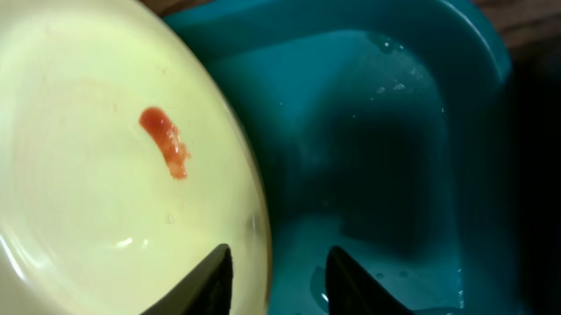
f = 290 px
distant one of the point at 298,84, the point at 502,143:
the point at 298,84
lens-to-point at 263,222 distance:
11.0 centimetres
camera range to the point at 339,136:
10.5 centimetres
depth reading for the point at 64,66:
12.1 centimetres
